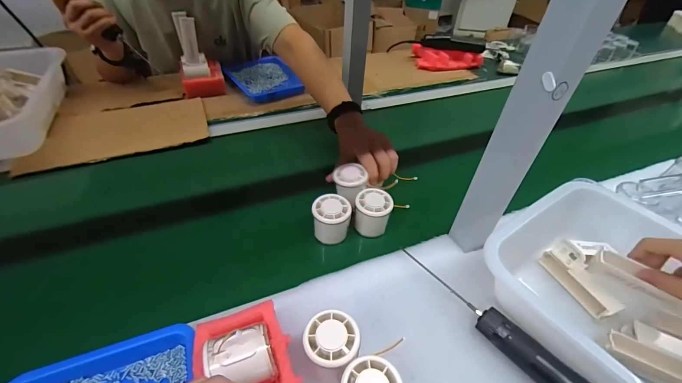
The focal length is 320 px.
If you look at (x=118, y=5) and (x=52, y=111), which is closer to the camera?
(x=52, y=111)

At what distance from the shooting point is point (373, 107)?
79.0 centimetres

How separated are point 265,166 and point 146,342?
1.643 ft

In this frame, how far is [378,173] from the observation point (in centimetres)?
52.6

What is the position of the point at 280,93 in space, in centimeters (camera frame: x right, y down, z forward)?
(-15.0, -24.4, 78.9)

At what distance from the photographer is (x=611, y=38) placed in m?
1.076

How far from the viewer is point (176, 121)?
82.4 cm

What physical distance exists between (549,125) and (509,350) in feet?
0.824

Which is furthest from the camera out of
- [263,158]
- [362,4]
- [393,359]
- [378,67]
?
[378,67]

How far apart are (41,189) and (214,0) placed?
552mm

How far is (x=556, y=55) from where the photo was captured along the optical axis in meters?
0.285

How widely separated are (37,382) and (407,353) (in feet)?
1.243

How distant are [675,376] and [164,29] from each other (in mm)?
1082

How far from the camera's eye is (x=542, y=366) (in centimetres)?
33.4

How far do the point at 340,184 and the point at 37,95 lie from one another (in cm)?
61.9

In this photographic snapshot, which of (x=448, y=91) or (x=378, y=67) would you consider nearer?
(x=448, y=91)

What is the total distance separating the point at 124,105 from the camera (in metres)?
0.758

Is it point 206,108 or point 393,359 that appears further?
point 206,108

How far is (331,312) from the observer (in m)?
0.341

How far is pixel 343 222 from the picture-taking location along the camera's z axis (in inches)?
18.52

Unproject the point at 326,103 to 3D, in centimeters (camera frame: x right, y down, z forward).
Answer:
(-2.9, -17.3, 62.2)

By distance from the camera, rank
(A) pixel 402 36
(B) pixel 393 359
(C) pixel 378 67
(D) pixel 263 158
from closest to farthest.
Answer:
(B) pixel 393 359 → (D) pixel 263 158 → (C) pixel 378 67 → (A) pixel 402 36

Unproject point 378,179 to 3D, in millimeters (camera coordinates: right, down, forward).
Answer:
(62, -21, 527)
